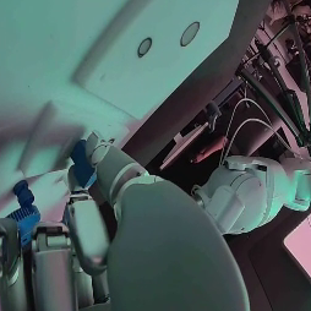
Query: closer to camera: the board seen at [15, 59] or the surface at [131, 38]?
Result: board seen at [15, 59]
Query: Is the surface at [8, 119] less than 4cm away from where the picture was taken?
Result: nope
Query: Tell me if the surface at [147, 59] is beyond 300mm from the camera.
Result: nope
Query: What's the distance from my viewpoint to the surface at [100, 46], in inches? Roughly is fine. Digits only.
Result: 3
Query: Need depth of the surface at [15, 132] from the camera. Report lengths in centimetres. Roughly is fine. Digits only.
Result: 7
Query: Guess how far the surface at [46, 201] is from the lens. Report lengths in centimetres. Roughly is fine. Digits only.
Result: 16
